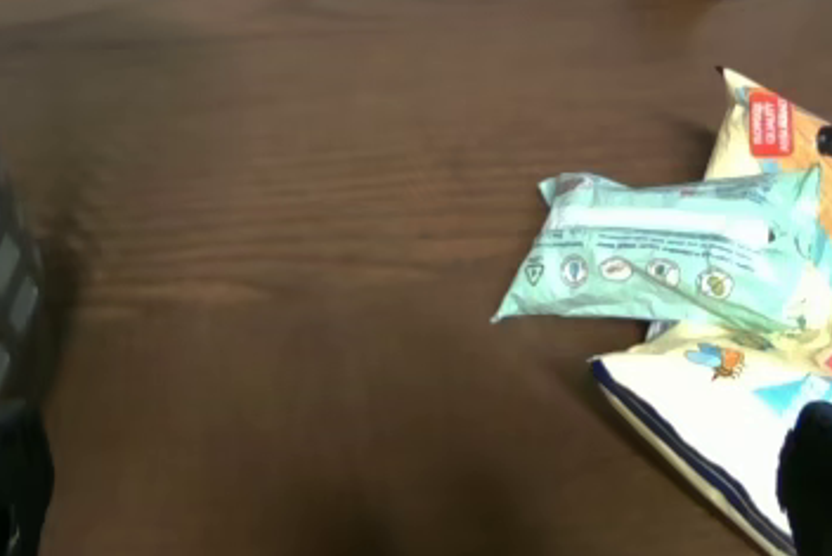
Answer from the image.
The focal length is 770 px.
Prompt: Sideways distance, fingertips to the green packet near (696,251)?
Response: That's 0.106 metres to the right.

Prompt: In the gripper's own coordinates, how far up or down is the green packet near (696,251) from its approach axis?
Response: The gripper should go 0.078 metres down.

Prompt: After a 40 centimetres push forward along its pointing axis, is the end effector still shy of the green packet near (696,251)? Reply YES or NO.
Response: NO.

